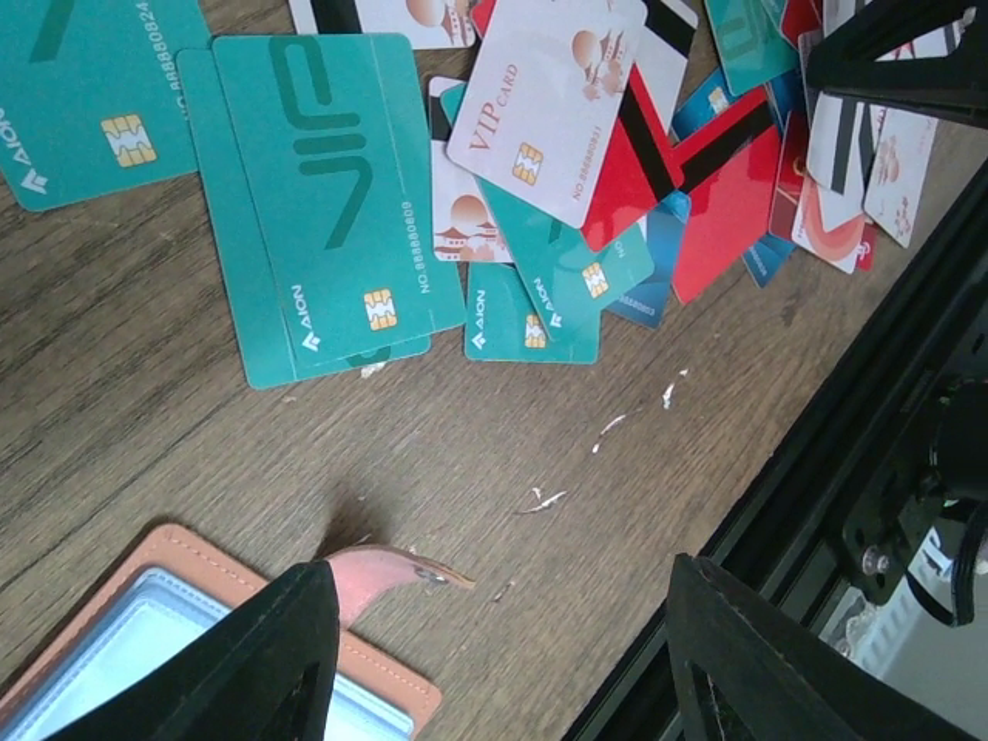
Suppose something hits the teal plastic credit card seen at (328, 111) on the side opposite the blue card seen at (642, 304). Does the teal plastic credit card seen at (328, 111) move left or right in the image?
right
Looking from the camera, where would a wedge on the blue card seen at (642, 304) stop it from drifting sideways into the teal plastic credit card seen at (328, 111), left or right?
left
